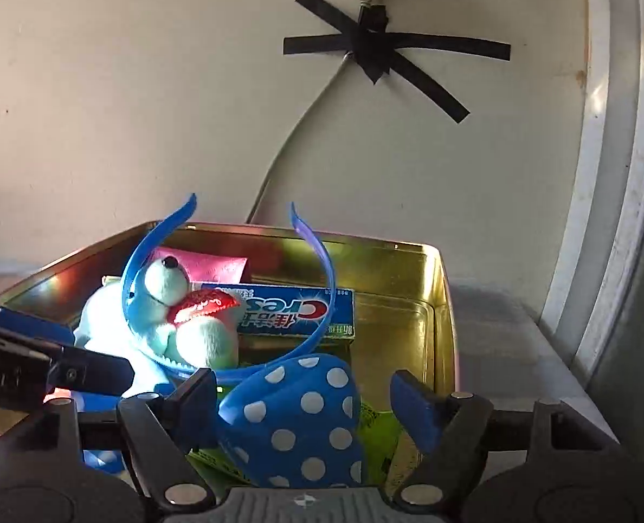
The spot at pixel (107, 350) has a depth from the camera of 19.5 centimeters.
The spot at pixel (19, 195) has a depth from the camera of 42.4 centimeters.
The spot at pixel (560, 316) has a depth from the camera of 41.8 centimeters.
The spot at pixel (251, 334) has a depth from the camera of 28.2 centimeters.
The spot at pixel (229, 304) has a depth from the camera of 22.4 centimeters.
